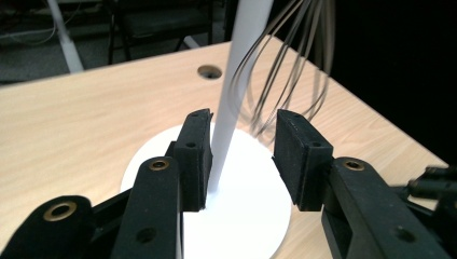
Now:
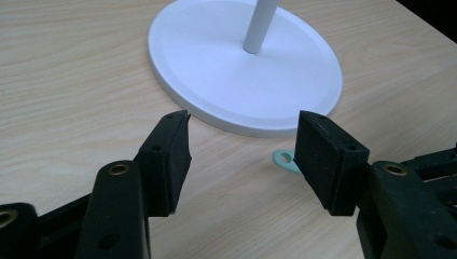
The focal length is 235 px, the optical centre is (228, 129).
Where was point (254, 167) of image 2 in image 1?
out of view
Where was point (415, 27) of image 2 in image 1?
[363, 118]
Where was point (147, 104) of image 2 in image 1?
out of view
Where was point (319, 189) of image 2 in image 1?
on the gripper
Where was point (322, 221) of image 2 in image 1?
out of view
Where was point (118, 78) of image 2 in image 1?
hidden
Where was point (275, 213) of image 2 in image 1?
out of view
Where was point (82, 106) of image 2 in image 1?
out of view
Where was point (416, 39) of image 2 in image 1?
[364, 132]
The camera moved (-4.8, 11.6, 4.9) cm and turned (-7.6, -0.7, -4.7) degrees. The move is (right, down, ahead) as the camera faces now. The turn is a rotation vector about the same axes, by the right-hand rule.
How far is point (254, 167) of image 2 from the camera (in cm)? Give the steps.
In image 1: out of view, so can't triangulate
Depth ≈ 18.6 cm
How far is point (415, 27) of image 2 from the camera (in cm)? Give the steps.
In image 1: (363, 118)
Lens distortion: small
Without the rotation = (363, 118) rotated by (7.6, 0.7, 4.7) degrees = (370, 98)
Shift in y = 98 - 27 = 71 px
Pixels from centre = 98 - 129 = -31 px
Depth = (focal length × move down - pixels from centre × move ahead) / shift = (235 × 11.6 - (-31) × 4.9) / 71 = (2726 - (-151.9)) / 71 = 2877.9 / 71 = 40.5 cm
